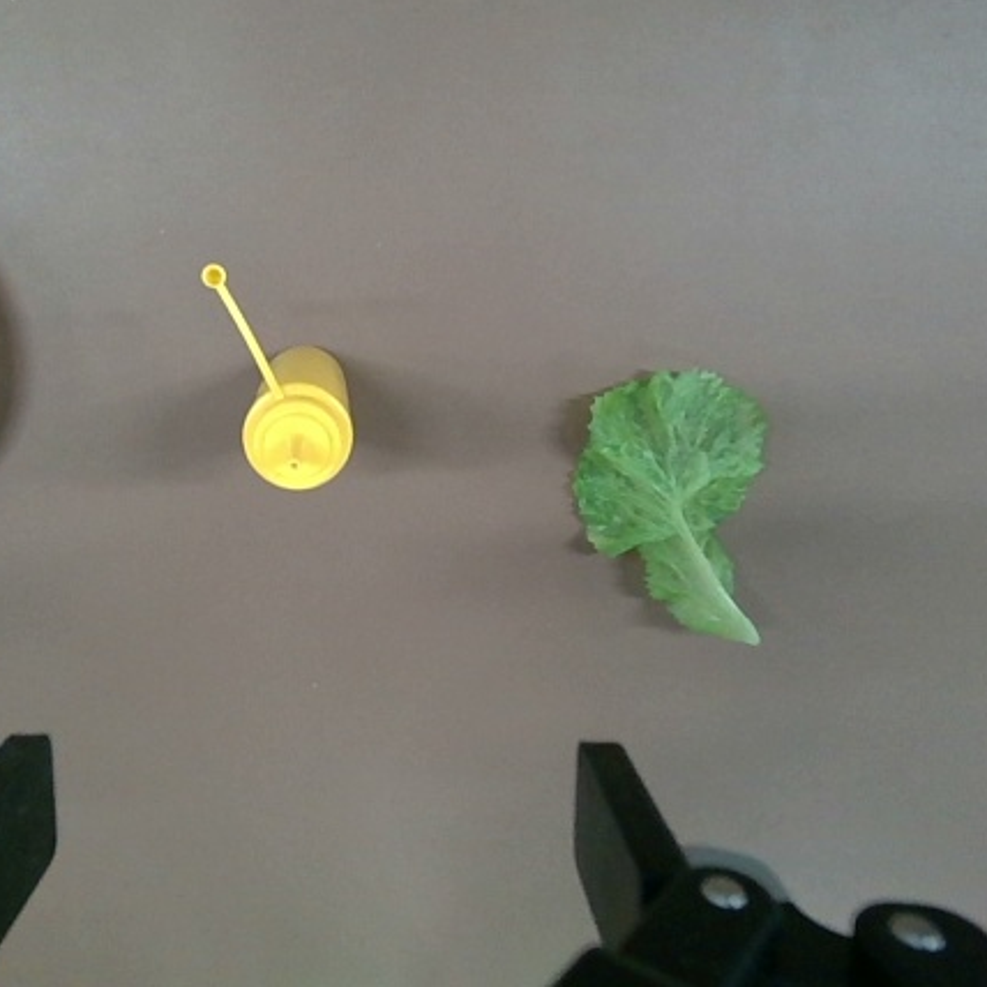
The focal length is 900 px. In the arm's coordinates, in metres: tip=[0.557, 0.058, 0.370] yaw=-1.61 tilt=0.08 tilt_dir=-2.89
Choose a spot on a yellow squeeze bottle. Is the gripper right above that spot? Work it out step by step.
Yellow squeeze bottle: pixel (296, 432)
Where the gripper would land: (339, 476)
Offset right in the picture ≈ -0.018 m
Offset up in the picture ≈ 0.021 m
Picture right, in the arm's axes = (cos(yaw), sin(yaw)) = (cos(-1.61), sin(-1.61)) = (-0.039, -0.999)
Picture up, in the arm's axes = (-sin(yaw), cos(yaw)) = (0.999, -0.039)
Move = offset right × picture right + offset up × picture up = -0.018 × (-0.039, -0.999) + 0.021 × (0.999, -0.039) = (0.022, 0.017) m
New position = tip + move = (0.557, 0.058) + (0.022, 0.017) = (0.579, 0.075) m
Length of the move = √(0.022² + 0.017²) = 0.028 m
Lined up (within 0.02 m)? 0.028 ≥ 0.02, so no
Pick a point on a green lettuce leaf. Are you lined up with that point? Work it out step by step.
Green lettuce leaf: pixel (676, 446)
Where the gripper would land: (339, 476)
Offset right in the picture ≈ 0.194 m
Offset up in the picture ≈ -0.016 m (as if seen from straight overhead; perspective puts the point's pixel above the landing spot)
Picture right, in the arm's axes = (cos(yaw), sin(yaw)) = (cos(-1.61), sin(-1.61)) = (-0.039, -0.999)
Picture up, in the arm's axes = (-sin(yaw), cos(yaw)) = (0.999, -0.039)
Move = offset right × picture right + offset up × picture up = 0.194 × (-0.039, -0.999) + (-0.016) × (0.999, -0.039) = (-0.024, -0.193) m
New position = tip + move = (0.557, 0.058) + (-0.024, -0.193) = (0.533, -0.135) m
Length of the move = √((-0.024)² + (-0.193)²) = 0.194 m
Lined up (within 0.02 m)? 0.194 ≥ 0.02, so no
